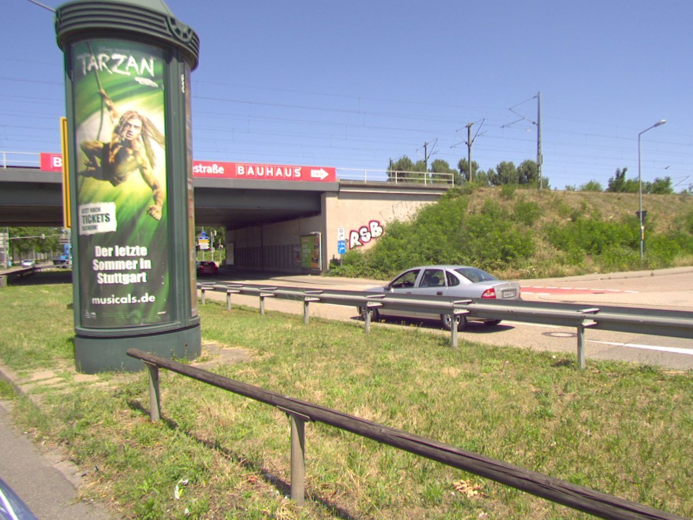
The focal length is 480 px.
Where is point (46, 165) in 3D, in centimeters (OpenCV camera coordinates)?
(-1749, -538, 2916)

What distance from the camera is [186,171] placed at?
643 cm

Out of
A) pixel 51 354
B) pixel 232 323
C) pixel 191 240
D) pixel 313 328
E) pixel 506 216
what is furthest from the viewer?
pixel 506 216

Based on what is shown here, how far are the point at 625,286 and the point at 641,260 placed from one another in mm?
7937

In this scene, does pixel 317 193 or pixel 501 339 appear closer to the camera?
pixel 501 339

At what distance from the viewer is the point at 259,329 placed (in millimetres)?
9344

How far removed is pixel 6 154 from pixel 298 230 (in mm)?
19457

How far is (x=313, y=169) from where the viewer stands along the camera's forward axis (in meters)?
34.5

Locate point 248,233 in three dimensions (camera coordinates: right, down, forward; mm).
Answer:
(-10493, -2756, 52369)

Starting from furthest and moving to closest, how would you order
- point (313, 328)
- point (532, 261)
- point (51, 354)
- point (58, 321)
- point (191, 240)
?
point (532, 261)
point (58, 321)
point (313, 328)
point (51, 354)
point (191, 240)

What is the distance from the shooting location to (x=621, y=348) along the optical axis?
25.7ft

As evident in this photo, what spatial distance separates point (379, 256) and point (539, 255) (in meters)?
10.1

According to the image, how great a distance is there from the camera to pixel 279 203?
118ft

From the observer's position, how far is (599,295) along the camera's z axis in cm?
1820

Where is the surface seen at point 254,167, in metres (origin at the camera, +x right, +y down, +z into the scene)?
(-6.28, -6.17, 33.12)

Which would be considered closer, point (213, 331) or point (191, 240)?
point (191, 240)

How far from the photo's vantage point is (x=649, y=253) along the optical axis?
33.3m

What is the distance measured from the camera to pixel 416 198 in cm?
3753

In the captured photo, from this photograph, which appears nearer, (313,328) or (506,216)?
(313,328)

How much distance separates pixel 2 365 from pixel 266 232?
4068 centimetres

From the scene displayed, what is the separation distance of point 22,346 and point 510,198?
113ft

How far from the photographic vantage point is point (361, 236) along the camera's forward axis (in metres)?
36.0

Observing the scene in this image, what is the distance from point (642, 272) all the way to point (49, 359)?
2978 centimetres
